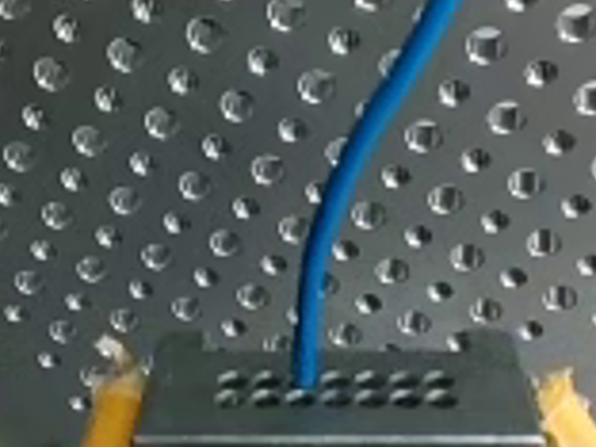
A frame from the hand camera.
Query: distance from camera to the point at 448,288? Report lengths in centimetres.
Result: ~31.0 cm
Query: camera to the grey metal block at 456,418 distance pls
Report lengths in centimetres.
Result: ~11.4 cm
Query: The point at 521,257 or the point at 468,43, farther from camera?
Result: the point at 521,257
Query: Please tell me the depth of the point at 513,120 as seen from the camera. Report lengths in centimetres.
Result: ~27.4 cm
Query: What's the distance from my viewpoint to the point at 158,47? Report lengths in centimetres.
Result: ~26.9 cm
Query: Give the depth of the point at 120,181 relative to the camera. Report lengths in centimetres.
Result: ~29.7 cm
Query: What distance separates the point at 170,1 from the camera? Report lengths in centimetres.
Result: ~26.0 cm
